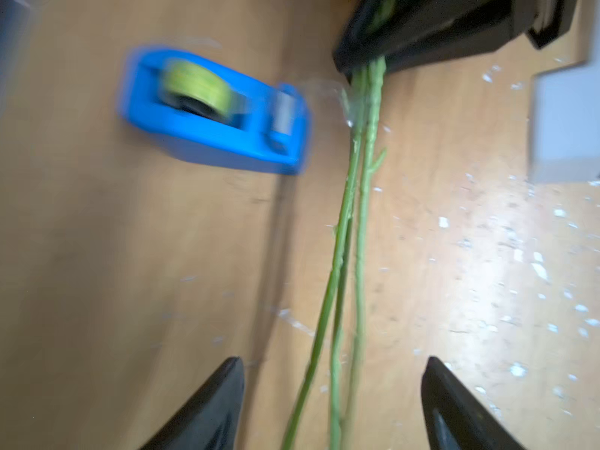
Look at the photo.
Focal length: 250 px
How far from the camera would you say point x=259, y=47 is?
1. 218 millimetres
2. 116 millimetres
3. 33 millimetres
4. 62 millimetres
1
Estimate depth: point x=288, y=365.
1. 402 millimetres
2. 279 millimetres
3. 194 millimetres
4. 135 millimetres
3
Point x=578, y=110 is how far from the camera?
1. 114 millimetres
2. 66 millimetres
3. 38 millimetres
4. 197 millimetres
2
